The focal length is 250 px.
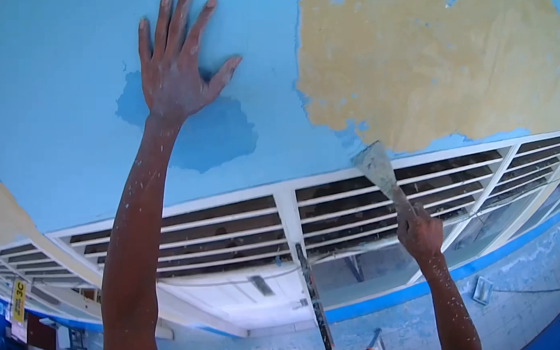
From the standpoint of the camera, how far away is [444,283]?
360mm

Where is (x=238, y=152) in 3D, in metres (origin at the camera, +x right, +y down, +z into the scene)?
(-0.074, -0.040, 0.438)

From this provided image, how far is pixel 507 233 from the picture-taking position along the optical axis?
138.1 cm

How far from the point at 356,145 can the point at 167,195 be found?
39.8cm

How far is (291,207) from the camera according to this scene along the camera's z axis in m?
0.599

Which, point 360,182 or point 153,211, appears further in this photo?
point 360,182

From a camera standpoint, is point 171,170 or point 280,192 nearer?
point 171,170

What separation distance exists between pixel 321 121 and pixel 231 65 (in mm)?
181

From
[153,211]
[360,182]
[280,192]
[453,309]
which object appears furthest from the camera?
[360,182]

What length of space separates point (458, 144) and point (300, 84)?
1.429 ft

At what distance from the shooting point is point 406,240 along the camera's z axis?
428 mm

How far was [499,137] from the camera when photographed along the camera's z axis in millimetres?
502

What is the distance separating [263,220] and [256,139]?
32.3 cm

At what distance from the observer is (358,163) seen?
484 millimetres

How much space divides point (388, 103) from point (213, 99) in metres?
0.288

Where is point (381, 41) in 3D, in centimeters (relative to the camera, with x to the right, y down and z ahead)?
(14.5, -20.3, 30.9)

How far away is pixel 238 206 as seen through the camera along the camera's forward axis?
1.994ft

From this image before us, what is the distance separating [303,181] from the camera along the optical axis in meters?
0.531

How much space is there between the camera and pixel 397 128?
1.434ft

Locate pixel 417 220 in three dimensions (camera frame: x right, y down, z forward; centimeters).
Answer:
(25.6, 8.4, 40.9)

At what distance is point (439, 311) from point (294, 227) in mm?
428

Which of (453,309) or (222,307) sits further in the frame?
(222,307)

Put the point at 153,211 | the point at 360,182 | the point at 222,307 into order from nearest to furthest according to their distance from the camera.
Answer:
the point at 153,211, the point at 360,182, the point at 222,307
